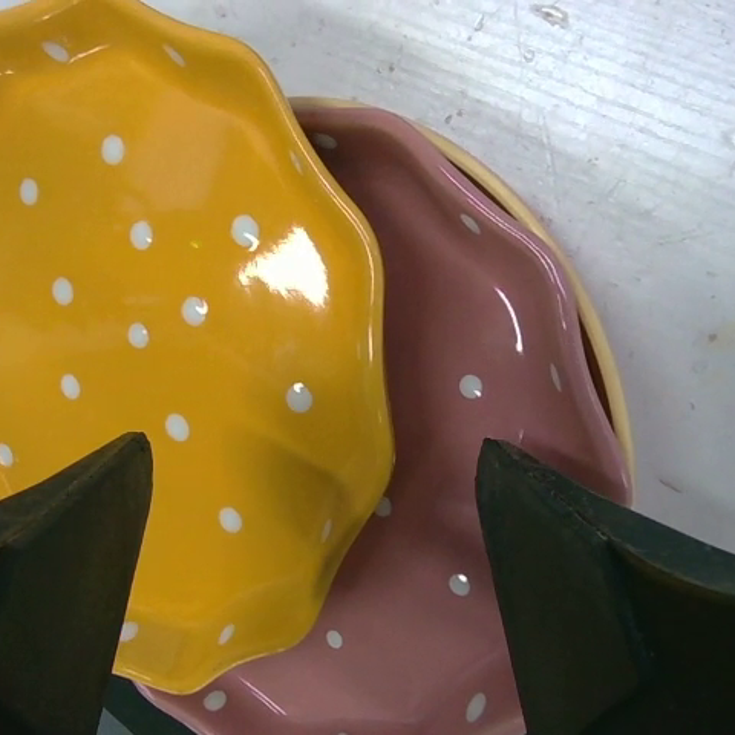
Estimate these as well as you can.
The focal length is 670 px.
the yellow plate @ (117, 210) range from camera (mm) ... 188
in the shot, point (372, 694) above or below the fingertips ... below
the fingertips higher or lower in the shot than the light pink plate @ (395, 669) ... higher
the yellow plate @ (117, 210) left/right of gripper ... left
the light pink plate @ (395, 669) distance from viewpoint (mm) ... 182
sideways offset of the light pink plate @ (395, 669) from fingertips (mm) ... right 22
